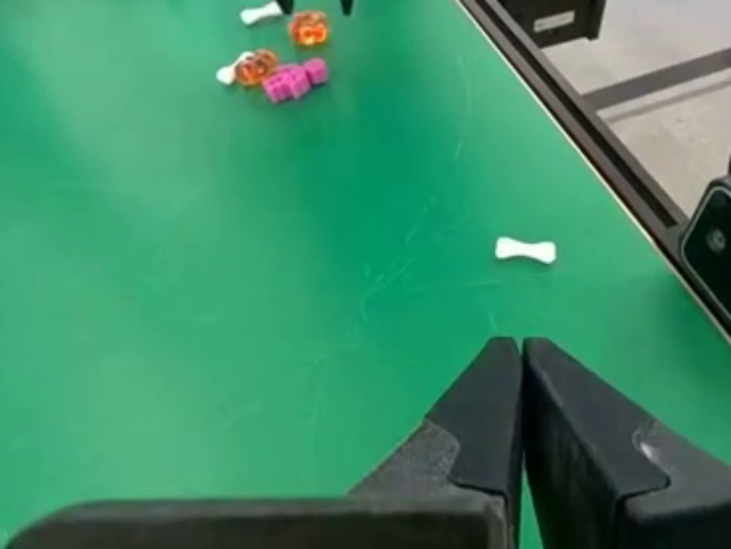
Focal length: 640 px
Report the depth value at the white bone near column 525, row 252. Measure in centimetres. Use a full sentence.
=> The camera sees the white bone near column 525, row 252 at a depth of 26.9 cm.
Would you say the spot at column 64, row 137 or the spot at column 107, row 470 is farther from the camera? Use a full sentence.
=> Between the spot at column 64, row 137 and the spot at column 107, row 470, the more distant from the lens is the spot at column 64, row 137.
What's the range from the camera to the spot at column 714, row 512? Measure in centimetres. Use a full sentence.
=> The camera sees the spot at column 714, row 512 at a depth of 3.8 cm.
Which object, the spot at column 319, row 452 or the spot at column 86, row 52, has more distance to the camera? Use a full sentence.
=> Of the pair the spot at column 319, row 452 and the spot at column 86, row 52, the one farther out is the spot at column 86, row 52.
